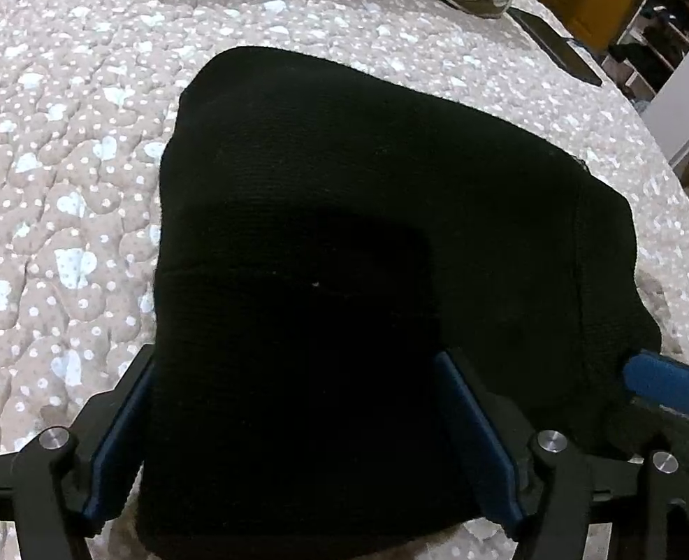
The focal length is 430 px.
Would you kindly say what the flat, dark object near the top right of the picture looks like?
It looks like a thin, dark, rectangular object, possibly a phone.
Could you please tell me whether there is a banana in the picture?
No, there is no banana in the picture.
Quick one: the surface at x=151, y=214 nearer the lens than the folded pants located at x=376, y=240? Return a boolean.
False
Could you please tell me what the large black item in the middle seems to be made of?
It seems to be made of soft knitted fabric.
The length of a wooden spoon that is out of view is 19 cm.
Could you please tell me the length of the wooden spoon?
19 cm.
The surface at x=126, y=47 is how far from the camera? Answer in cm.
20.1 cm.
